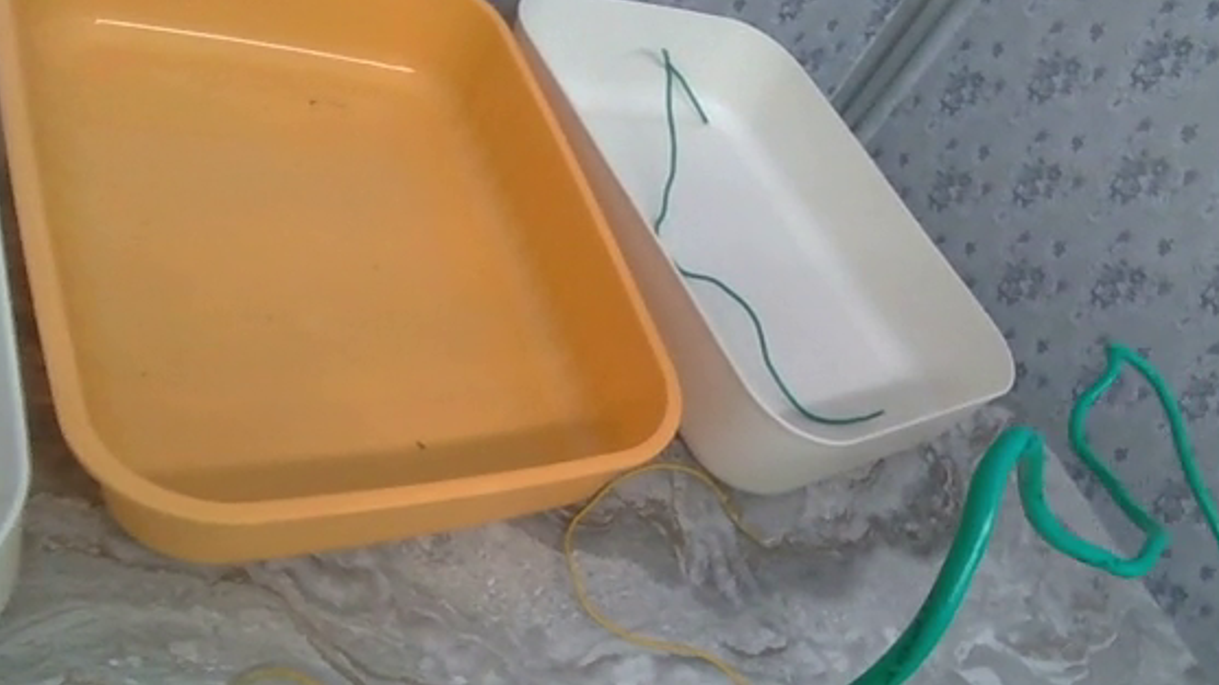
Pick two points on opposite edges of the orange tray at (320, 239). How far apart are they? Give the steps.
Physical span ≈ 25.7 cm
Edges: (25, 254), (575, 160)
Apparent span = √((575 − 25)² + (254 − 160)²) = 558 px
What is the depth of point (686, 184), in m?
0.642
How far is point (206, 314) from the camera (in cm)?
38.8
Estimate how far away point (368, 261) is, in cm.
45.1
